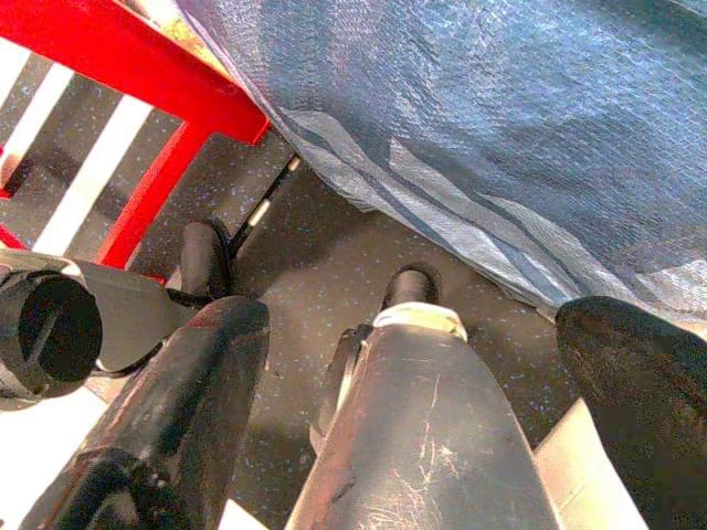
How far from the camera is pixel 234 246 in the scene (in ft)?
2.082

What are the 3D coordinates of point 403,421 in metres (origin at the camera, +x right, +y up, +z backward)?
(0.014, -0.047, -0.129)

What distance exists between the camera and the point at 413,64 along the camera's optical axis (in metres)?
0.150

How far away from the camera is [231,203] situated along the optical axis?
2.052 feet

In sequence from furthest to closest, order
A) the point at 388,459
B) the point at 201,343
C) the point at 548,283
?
the point at 548,283 > the point at 388,459 > the point at 201,343

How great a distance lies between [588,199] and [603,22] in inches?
2.72

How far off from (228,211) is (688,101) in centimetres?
58.2

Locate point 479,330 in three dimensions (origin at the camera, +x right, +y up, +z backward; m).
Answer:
(0.162, -0.094, -0.581)

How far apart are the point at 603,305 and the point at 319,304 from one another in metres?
0.541

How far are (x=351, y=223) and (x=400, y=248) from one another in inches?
2.88

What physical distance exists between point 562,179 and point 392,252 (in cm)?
43.9

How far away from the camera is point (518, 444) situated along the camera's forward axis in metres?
0.132

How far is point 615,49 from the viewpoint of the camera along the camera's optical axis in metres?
0.105

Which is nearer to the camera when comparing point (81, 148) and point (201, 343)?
point (201, 343)

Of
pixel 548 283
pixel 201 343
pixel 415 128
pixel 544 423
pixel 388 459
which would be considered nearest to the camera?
pixel 201 343

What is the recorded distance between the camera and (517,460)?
123mm

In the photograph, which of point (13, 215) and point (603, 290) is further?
point (13, 215)

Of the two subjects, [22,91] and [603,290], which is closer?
[603,290]

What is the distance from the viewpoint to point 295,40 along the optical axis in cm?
19.1

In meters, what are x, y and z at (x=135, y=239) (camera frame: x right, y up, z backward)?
(-0.262, 0.023, -0.529)

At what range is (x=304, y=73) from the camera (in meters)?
0.209

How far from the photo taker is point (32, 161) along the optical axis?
2.186 feet

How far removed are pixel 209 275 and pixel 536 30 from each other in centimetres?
55.1
